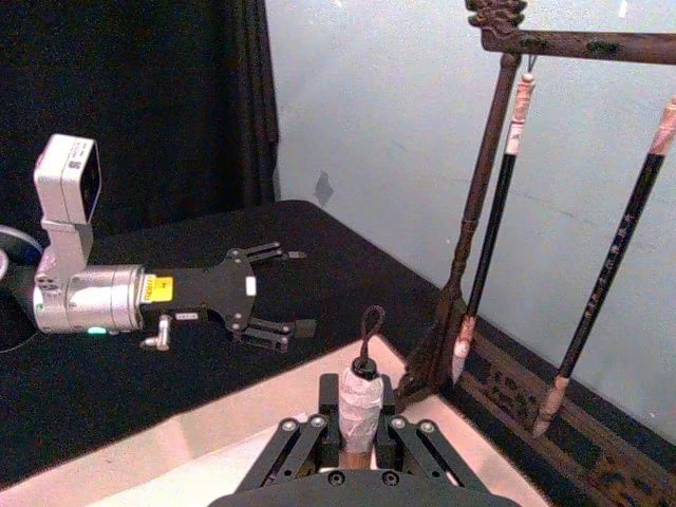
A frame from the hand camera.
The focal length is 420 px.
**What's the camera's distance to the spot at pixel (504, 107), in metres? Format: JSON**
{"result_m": 0.284}

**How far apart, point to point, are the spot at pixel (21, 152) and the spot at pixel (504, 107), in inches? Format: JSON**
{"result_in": 30.9}

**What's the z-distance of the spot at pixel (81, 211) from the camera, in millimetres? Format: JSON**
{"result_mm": 250}

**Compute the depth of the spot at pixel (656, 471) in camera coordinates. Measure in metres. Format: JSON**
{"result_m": 0.256}

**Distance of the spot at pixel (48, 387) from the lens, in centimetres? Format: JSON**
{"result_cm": 43.7}

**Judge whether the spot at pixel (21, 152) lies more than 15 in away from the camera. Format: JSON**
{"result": true}

